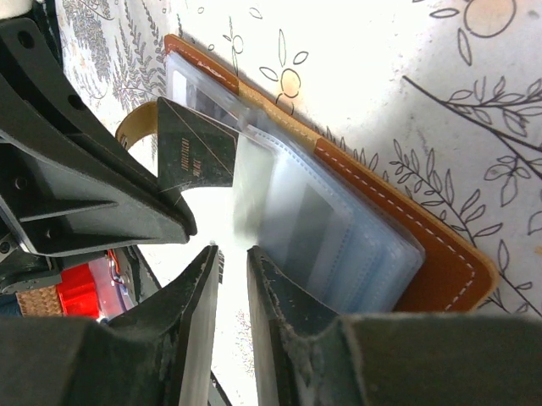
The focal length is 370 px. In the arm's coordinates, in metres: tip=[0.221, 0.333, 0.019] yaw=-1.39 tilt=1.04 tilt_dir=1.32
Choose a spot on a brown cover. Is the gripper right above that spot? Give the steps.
Brown cover: at (454, 281)
Where the gripper would land: (265, 239)
Offset right in the image ~ 0.075 m
Offset up in the image ~ 0.030 m (measured parallel to the ground, though from here the point appears below the landing spot)
Image right, in the arm's axes = (cos(yaw), sin(yaw)) = (cos(-1.39), sin(-1.39)) = (0.180, -0.984)
Image up, in the arm's axes = (-sin(yaw), cos(yaw)) = (0.984, 0.180)
Move = offset right * image right + offset up * image up = 0.075 * (0.180, -0.984) + 0.030 * (0.984, 0.180) = (0.043, -0.068) m
Goal = tip + move = (0.221, 0.333) + (0.043, -0.068) = (0.264, 0.265) m
Length of the move = sqrt(0.043**2 + (-0.068)**2) = 0.080 m
Lined up (within 0.02 m)? 0.080 >= 0.02, so no
